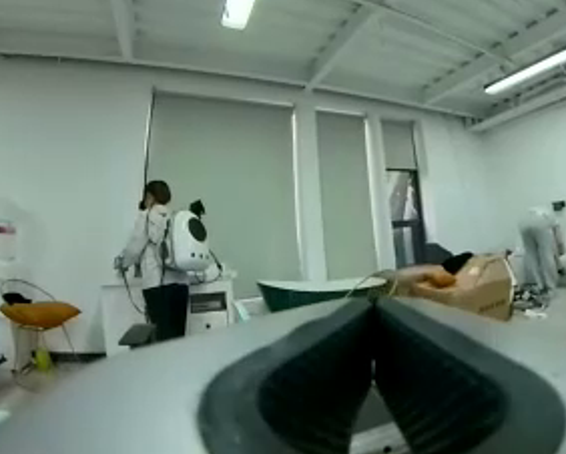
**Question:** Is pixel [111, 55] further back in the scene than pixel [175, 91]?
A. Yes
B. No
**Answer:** B

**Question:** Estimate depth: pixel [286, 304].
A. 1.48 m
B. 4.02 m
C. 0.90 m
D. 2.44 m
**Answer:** D

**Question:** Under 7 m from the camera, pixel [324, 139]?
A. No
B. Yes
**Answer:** B

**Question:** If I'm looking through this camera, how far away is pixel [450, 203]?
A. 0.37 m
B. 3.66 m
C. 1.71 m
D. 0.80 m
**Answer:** B

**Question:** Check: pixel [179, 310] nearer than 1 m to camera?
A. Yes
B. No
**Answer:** B

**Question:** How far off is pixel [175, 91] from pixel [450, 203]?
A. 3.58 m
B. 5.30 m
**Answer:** A

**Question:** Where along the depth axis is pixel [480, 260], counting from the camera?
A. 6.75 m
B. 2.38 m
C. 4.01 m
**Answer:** B

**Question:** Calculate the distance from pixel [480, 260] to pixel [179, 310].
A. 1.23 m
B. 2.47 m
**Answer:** B

